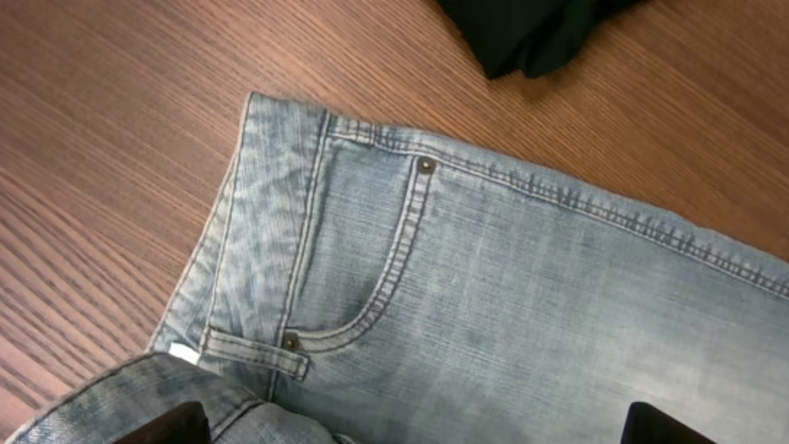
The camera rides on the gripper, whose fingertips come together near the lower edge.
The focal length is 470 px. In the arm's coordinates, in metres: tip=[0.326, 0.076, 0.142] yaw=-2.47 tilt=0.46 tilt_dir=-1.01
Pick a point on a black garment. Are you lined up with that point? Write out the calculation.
Black garment: pixel (524, 35)
Going straight down, the gripper lands at: (402, 324)
Gap right in the image ≈ 0.054 m
Gap up in the image ≈ 0.139 m
Image right, in the arm's axes = (cos(yaw), sin(yaw)) = (cos(-2.47), sin(-2.47)) = (-0.783, -0.622)
Image up, in the arm's axes = (-sin(yaw), cos(yaw)) = (0.622, -0.783)
Move = gap right · image right + gap up · image up = 0.054 · (-0.783, -0.622) + 0.139 · (0.622, -0.783) = (0.044, -0.142) m
New position = tip + move = (0.326, 0.076) + (0.044, -0.142) = (0.370, -0.066) m
Length of the move = √(0.044² + (-0.142)²) = 0.149 m
Lined up (within 0.02 m)? 0.149 ≥ 0.02, so no
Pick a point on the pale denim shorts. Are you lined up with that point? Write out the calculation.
Pale denim shorts: pixel (443, 301)
Going straight down, the gripper lands at: (402, 324)
Gap right in the image ≈ 0.021 m
Gap up in the image ≈ 0.012 m
Image right, in the arm's axes = (cos(yaw), sin(yaw)) = (cos(-2.47), sin(-2.47)) = (-0.783, -0.622)
Image up, in the arm's axes = (-sin(yaw), cos(yaw)) = (0.622, -0.783)
Move = gap right · image right + gap up · image up = 0.021 · (-0.783, -0.622) + 0.012 · (0.622, -0.783) = (-0.009, -0.022) m
New position = tip + move = (0.326, 0.076) + (-0.009, -0.022) = (0.317, 0.054) m
Length of the move = √((-0.009)² + (-0.022)²) = 0.024 m
Lined up (within 0.02 m)? 0.024 ≥ 0.02, so no
